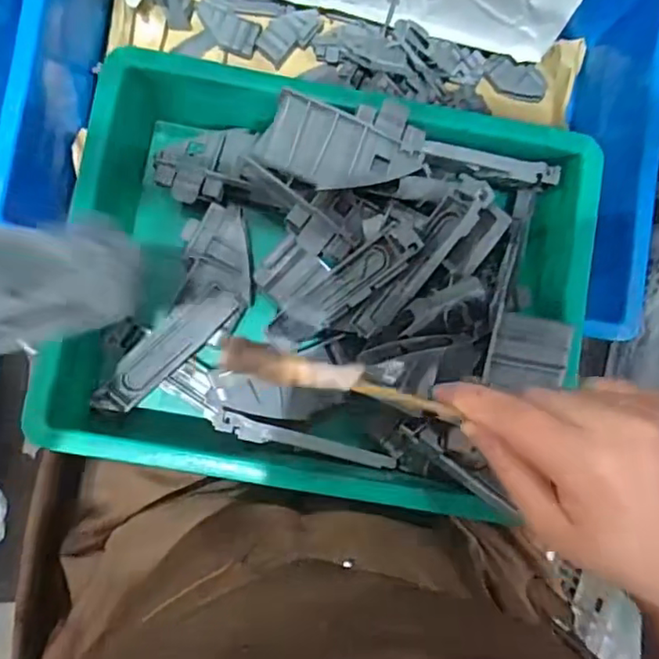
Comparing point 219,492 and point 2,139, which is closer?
point 219,492

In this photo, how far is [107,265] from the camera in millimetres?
199

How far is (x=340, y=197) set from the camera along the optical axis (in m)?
0.415

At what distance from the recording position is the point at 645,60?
0.767 meters

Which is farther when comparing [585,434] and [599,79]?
[599,79]

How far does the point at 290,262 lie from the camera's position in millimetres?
431

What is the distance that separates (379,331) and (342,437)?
98 millimetres

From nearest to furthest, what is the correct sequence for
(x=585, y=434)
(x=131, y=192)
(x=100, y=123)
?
(x=585, y=434), (x=100, y=123), (x=131, y=192)

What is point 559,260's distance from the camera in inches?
16.16

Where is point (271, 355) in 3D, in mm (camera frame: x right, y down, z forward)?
(-27, 12, 274)

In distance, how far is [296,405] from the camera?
422mm

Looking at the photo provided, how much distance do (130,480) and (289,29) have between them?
0.715m

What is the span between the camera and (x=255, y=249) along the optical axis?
0.455 meters

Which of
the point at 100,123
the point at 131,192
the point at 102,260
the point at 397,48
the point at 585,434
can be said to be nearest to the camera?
the point at 102,260

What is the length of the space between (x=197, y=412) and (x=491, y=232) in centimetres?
25.0

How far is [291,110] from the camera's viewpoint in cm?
37.6

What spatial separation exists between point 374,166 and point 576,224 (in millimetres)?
140

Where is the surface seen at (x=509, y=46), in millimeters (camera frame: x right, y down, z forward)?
(261, -411, 865)

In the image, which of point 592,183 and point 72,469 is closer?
point 592,183

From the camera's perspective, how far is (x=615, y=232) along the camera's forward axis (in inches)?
29.28

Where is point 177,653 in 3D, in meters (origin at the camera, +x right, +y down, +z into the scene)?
(-0.059, 0.126, 0.230)

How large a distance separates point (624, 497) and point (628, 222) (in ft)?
1.867

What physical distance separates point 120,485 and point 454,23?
778 mm
